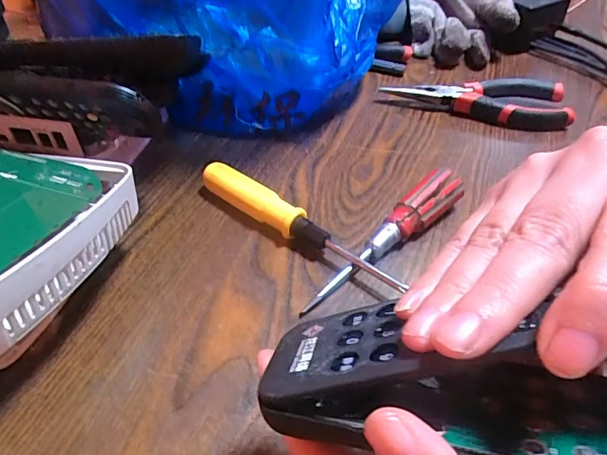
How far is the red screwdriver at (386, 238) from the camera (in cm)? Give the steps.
Edge pixels: (299, 317), (452, 172)
True size across the line of sight ~ 12.7 cm
Size in the image = sqrt((452 - 299)**2 + (317 - 172)**2) = 211 px
Focal length ~ 460 px
Depth = focal length * true size / size in the image = 460 * 12.7 / 211 = 27.7 cm
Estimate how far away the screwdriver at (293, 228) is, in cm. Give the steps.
Edge pixels: (204, 168), (407, 291)
True size across the line of sight ~ 14.8 cm
Size in the image = sqrt((407 - 204)**2 + (291 - 168)**2) = 237 px
Depth = focal length * true size / size in the image = 460 * 14.8 / 237 = 28.7 cm
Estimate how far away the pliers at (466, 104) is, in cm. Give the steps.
Edge pixels: (379, 91), (573, 110)
True size across the line of sight ~ 17.0 cm
Size in the image = sqrt((573 - 379)**2 + (110 - 91)**2) = 195 px
Depth = focal length * true size / size in the image = 460 * 17.0 / 195 = 40.1 cm
